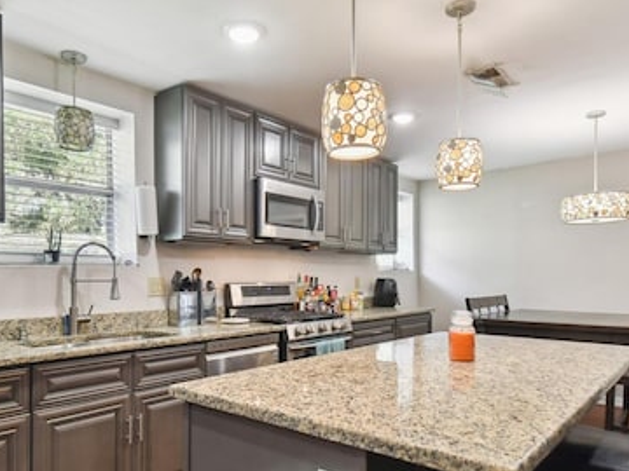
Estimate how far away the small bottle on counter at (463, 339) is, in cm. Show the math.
Opposite edges: (462, 309), (462, 362)
True span ≈ 18.9 cm
Span in the image = 362 - 309 = 53 px
Focal length ≈ 490 px
Depth = focal length * true span / span in the image = 490 * 18.9 / 53 = 174.7 cm
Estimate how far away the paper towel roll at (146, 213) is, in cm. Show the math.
Opposite edges: (145, 184), (147, 237)
True span ≈ 31.7 cm
Span in the image = sqrt((147 - 145)^2 + (237 - 184)^2) = 53 px
Depth = focal length * true span / span in the image = 490 * 31.7 / 53 = 293.1 cm
